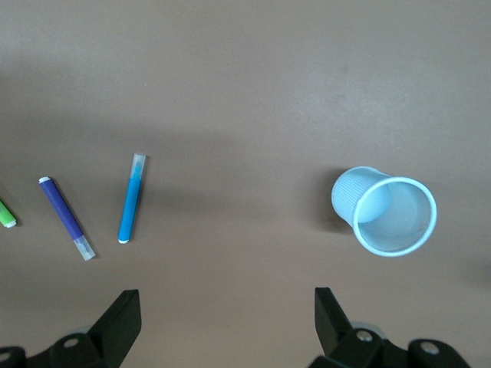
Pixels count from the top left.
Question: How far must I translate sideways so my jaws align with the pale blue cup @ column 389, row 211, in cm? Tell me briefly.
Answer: Something like 20.4 cm to the right.

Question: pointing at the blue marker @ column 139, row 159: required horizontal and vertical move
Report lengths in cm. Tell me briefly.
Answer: Just 13.5 cm to the left and 6.7 cm up.

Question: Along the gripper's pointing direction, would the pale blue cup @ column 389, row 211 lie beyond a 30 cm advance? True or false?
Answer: false

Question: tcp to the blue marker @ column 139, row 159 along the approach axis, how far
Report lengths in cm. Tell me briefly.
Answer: Roughly 25.3 cm ahead of the tips.

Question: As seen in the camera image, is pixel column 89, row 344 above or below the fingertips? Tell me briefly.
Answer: In the camera image, pixel column 89, row 344 is below the fingertips.

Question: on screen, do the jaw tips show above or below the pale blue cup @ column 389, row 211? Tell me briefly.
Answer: In the image, the jaw tips are below the pale blue cup @ column 389, row 211.

